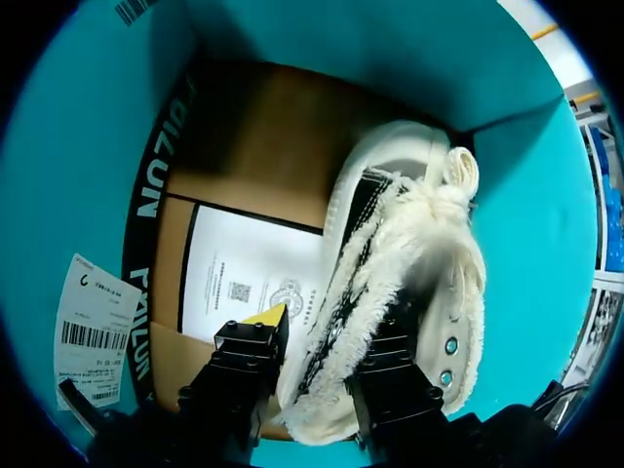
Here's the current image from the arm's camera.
> Is the point at (415, 170) out past 5 centimetres from the camera? (yes/no)
Yes.
> The point at (419, 94) is how far from the camera?
Approximately 13.5 centimetres.
> the depth at the point at (272, 104)?
Approximately 14.5 centimetres.
> From the camera, how far is the shoe located at (430, 223)?
Approximately 8.7 centimetres.
